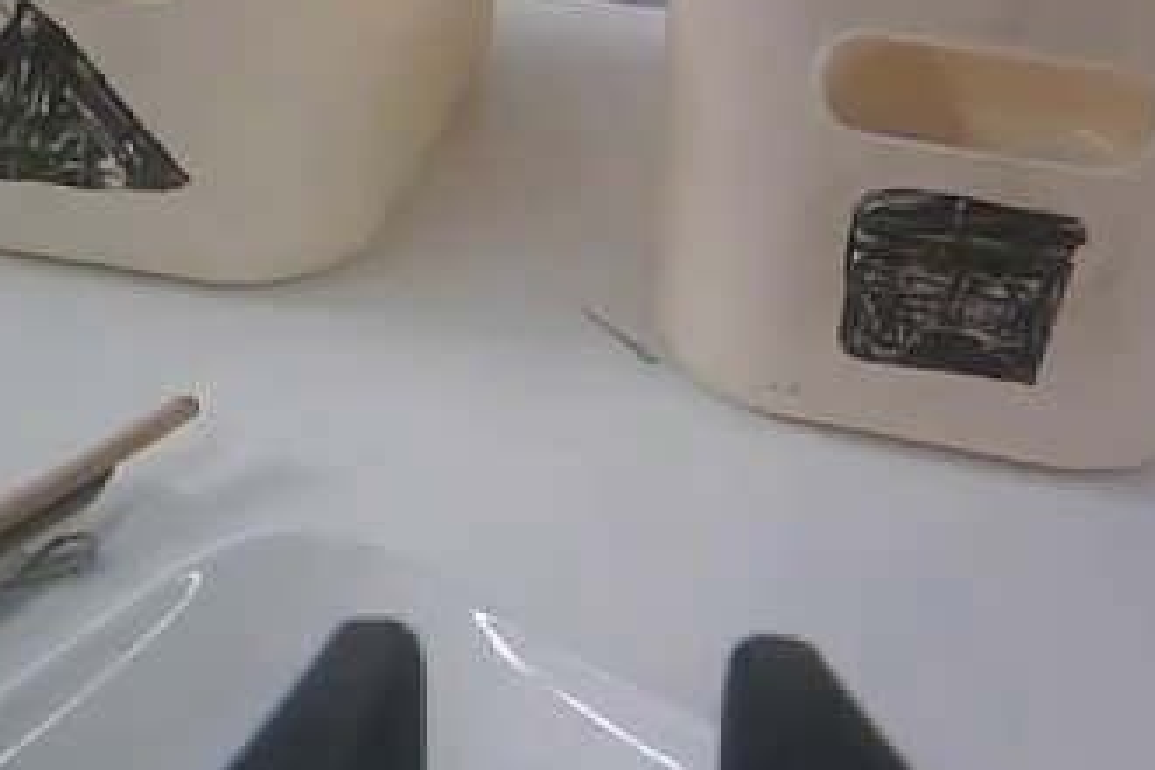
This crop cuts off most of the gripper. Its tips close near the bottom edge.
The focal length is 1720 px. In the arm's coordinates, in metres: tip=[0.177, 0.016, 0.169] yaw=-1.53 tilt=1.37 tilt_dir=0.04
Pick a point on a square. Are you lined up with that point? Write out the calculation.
Square: at (964, 288)
Where the gripper would land if lowered straight down: below the image
Gap right in the image ~ 0.096 m
Gap up in the image ~ 0.255 m
Image right, in the arm's axes = (cos(yaw), sin(yaw)) = (cos(-1.53), sin(-1.53)) = (0.041, -0.999)
Image up, in the arm's axes = (-sin(yaw), cos(yaw)) = (0.999, 0.041)
Move = gap right * image right + gap up * image up = 0.096 * (0.041, -0.999) + 0.255 * (0.999, 0.041) = (0.259, -0.085) m
New position = tip + move = (0.177, 0.016) + (0.259, -0.085) = (0.436, -0.069) m
Distance to move = sqrt(0.259**2 + (-0.085)**2) = 0.273 m
Lined up (within 0.02 m)? 0.273 >= 0.02, so no
